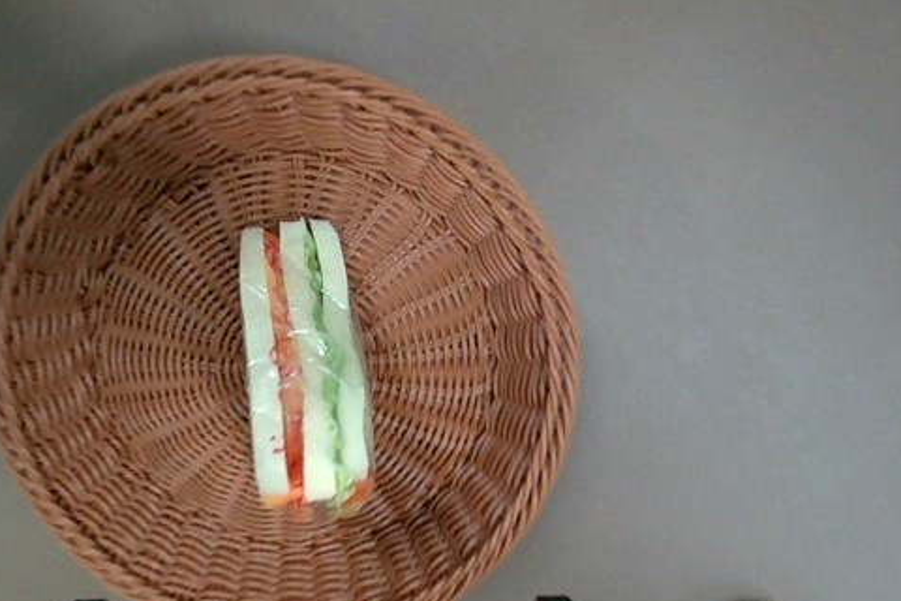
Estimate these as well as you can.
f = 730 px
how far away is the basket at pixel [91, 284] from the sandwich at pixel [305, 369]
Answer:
0.150 m
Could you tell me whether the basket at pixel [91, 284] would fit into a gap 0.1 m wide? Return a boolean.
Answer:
false
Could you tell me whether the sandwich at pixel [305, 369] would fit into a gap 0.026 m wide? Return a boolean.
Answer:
false
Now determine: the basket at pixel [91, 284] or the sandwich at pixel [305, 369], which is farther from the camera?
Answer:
the basket
